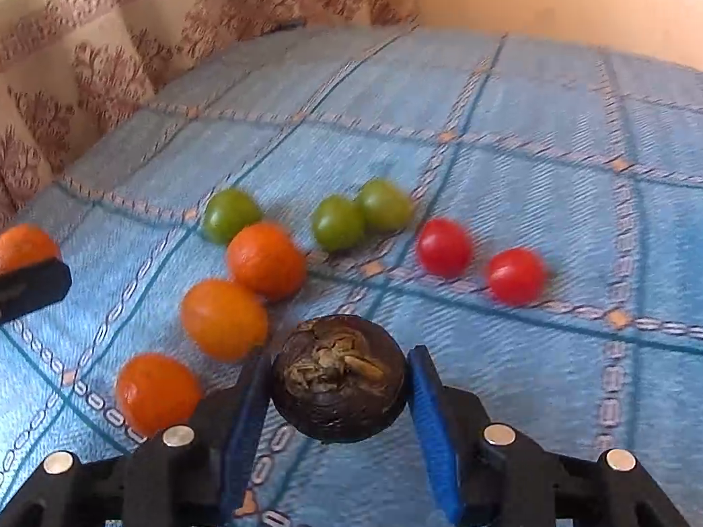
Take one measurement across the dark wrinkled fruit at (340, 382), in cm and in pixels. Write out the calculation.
Physical size ≈ 3.7 cm
Edges: (340, 314), (340, 443)
Size in the image = 443 − 314 = 129 px
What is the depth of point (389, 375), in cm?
10.7
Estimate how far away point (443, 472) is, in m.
0.07
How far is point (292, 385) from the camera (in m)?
0.11
